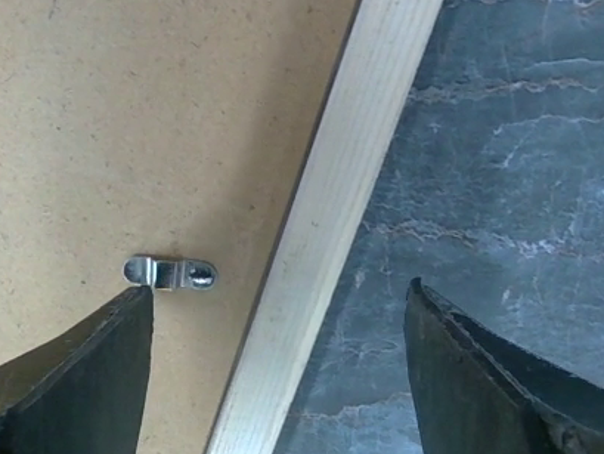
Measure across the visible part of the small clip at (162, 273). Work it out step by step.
True size ≈ 2.5 cm
Endpoints: (123, 270), (215, 277)
Apparent size = √((215 - 123)² + (277 - 270)²) = 92 px
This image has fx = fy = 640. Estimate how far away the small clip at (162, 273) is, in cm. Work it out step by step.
Distance = focal length × true size / apparent size = 640 × 2.5 / 92 = 17.4 cm
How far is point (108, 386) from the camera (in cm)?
10.8
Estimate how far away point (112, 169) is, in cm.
16.0
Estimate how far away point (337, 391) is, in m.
0.183
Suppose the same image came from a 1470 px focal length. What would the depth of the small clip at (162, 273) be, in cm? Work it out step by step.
Distance = focal length × true size / apparent size = 1470 × 2.5 / 92 = 39.9 cm
